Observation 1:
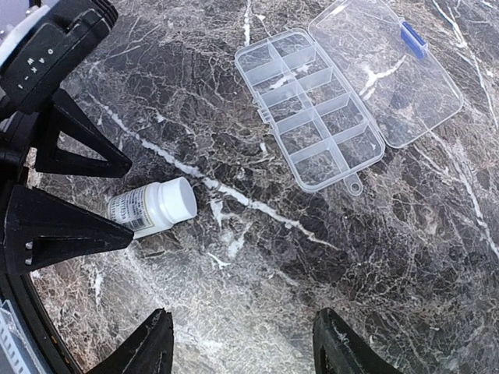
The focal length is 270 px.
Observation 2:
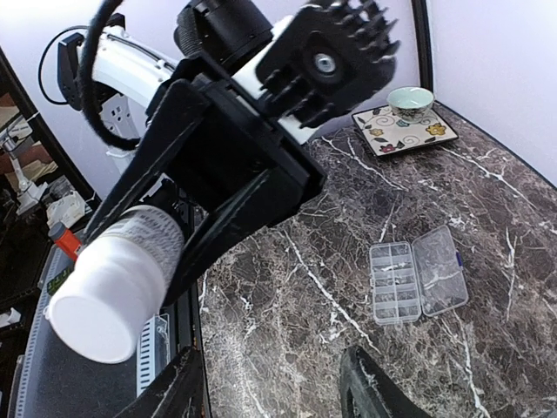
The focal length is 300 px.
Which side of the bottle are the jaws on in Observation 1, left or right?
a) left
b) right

b)

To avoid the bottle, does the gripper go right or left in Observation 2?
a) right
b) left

a)

